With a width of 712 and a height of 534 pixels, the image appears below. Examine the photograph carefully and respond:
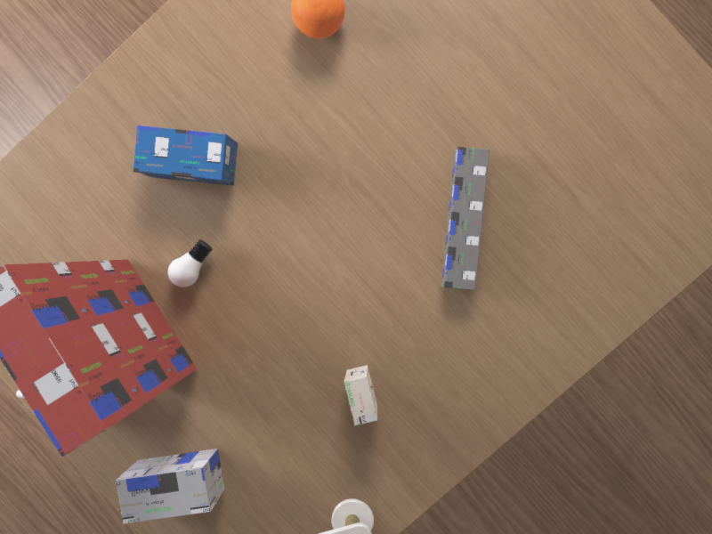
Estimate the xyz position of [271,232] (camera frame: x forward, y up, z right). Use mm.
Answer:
(858, 52, -129)

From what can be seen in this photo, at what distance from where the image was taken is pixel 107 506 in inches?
67.48

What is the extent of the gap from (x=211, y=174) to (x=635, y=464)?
1.511m

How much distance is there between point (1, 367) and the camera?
882 millimetres

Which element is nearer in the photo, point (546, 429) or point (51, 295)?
point (51, 295)

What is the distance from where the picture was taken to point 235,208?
0.859m

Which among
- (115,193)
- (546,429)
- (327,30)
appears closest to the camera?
(327,30)

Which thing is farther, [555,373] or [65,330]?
[555,373]

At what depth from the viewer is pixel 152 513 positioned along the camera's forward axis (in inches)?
31.54

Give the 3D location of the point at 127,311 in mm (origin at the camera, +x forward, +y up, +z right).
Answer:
(767, -61, -312)

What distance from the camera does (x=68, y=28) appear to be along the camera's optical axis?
5.482 ft

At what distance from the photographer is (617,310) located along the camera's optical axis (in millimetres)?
841

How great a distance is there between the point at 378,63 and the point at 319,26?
0.351 ft

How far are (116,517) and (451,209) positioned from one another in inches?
59.60

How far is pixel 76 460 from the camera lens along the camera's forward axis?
0.882 m

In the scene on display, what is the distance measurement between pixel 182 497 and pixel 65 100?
0.622 m

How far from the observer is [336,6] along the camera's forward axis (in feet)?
2.573

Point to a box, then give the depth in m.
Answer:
(170, 486), 0.799 m
